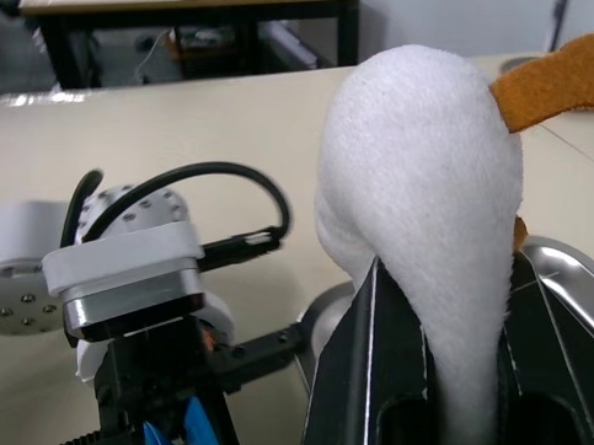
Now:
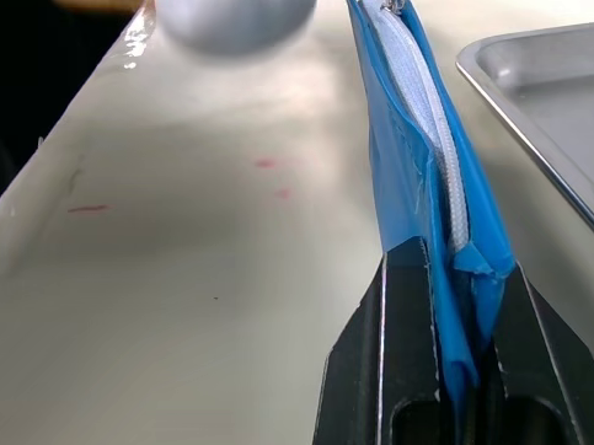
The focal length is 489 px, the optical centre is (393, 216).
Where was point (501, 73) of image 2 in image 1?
hidden
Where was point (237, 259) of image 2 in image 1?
out of view
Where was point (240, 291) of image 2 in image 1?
out of view
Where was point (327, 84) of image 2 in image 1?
hidden
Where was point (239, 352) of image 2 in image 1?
out of view
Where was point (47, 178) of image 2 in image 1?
out of view
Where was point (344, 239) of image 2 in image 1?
out of view
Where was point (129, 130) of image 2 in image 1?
out of view
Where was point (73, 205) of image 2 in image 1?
out of view
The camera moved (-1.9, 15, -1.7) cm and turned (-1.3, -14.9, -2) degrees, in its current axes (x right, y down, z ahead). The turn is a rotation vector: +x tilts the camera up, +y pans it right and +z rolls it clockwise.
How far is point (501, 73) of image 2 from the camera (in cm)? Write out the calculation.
Match in image 1: hidden, so can't triangulate
Depth by eye ≈ 29.4 cm
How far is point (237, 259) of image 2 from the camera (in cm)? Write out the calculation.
Match in image 1: out of view, so can't triangulate
Depth by eye ≈ 19.1 cm
